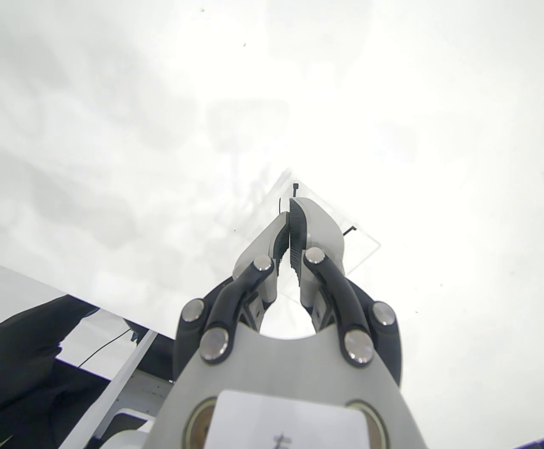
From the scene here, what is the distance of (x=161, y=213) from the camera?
0.19 m

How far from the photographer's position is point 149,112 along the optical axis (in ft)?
0.50

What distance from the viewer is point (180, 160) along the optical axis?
168 millimetres

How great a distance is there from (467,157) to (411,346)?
251 millimetres

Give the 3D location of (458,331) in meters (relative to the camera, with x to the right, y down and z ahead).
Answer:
(0.223, 0.160, 0.249)

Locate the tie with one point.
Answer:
[352, 229]

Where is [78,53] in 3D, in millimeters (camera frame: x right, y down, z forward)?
(-155, -116, 139)

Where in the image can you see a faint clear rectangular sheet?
(365, 250)

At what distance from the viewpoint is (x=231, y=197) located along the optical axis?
0.593 ft

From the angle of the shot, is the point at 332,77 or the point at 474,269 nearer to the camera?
the point at 332,77

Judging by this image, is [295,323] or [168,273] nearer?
[168,273]

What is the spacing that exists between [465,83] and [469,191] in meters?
0.09

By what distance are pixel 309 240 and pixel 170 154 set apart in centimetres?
14.8

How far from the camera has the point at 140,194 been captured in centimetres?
17.9

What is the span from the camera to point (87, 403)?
61.0cm

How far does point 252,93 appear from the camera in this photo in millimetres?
149

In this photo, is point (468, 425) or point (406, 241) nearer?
point (406, 241)

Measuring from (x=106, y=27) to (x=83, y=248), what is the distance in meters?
0.20

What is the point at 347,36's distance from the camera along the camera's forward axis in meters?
0.14
